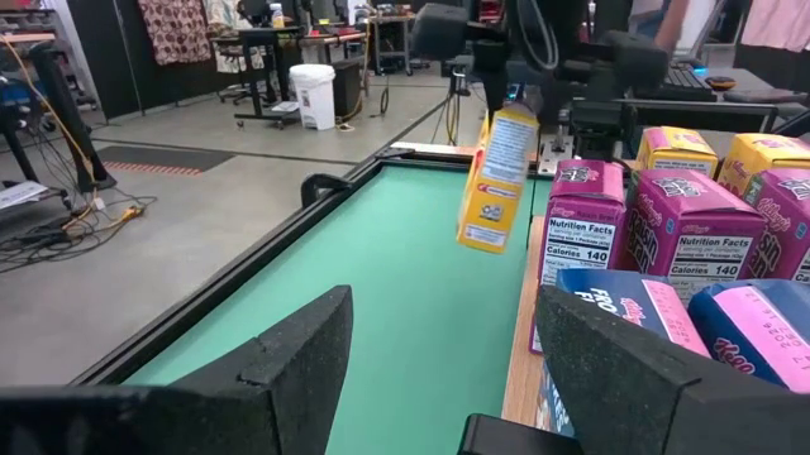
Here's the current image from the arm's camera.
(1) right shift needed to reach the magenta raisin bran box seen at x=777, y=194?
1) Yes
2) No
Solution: 1)
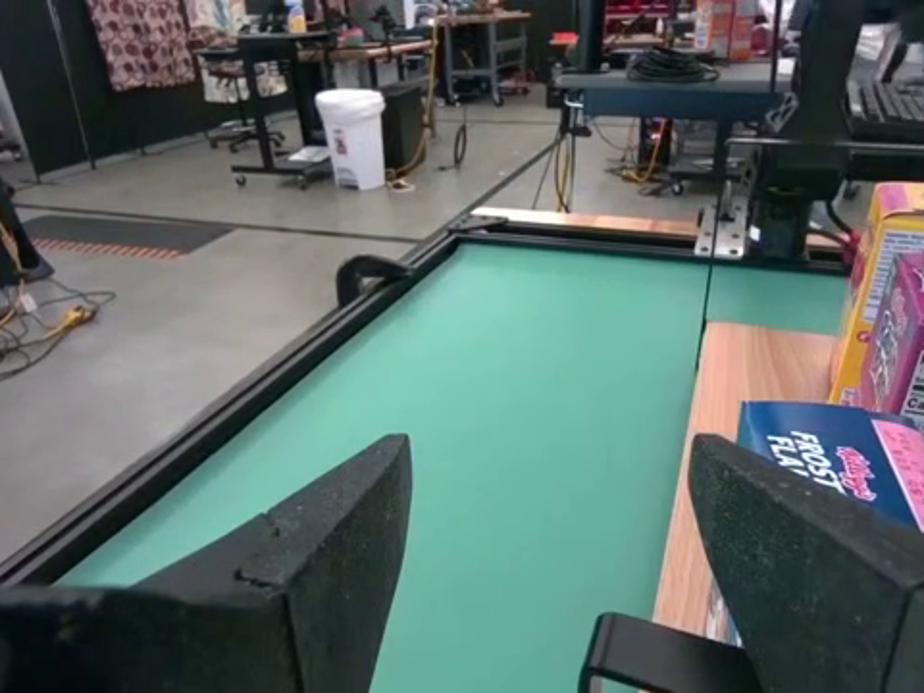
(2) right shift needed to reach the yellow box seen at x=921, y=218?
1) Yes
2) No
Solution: 1)
